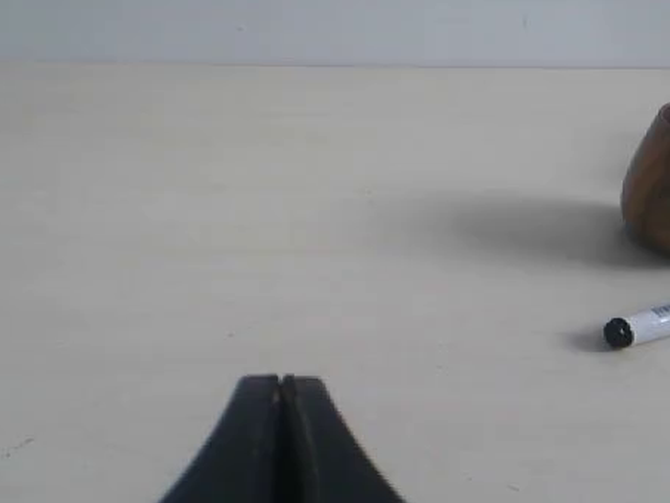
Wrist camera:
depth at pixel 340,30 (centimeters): 64.6
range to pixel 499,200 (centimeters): 49.6
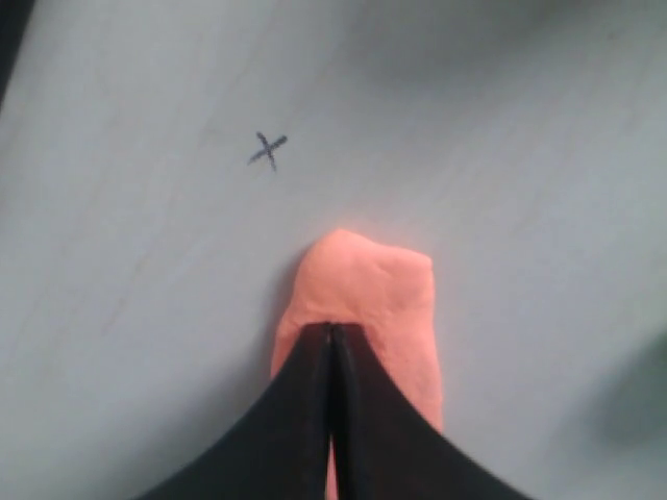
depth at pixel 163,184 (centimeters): 10.5
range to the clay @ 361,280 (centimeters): 11.0
